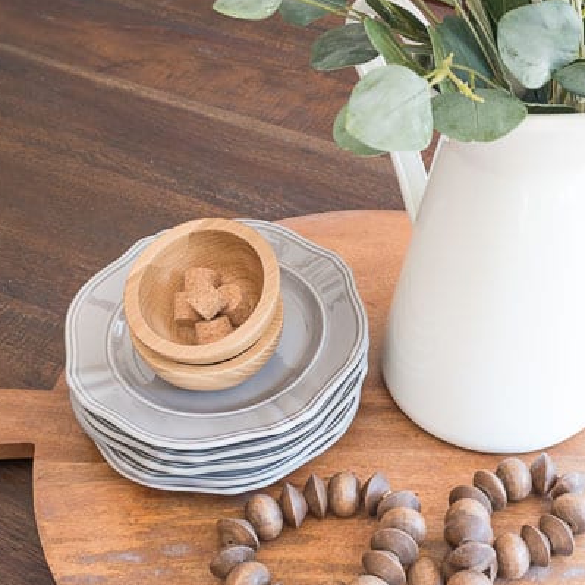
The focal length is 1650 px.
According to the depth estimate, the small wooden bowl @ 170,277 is 1.3 m from the camera.
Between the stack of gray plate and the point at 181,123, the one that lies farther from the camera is the point at 181,123.
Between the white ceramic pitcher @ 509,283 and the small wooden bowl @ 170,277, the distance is 0.3 m.
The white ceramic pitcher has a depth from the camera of 1.2 m.
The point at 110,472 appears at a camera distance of 1.3 m.
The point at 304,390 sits 1.3 m from the camera.
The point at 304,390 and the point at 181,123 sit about 0.5 m from each other.
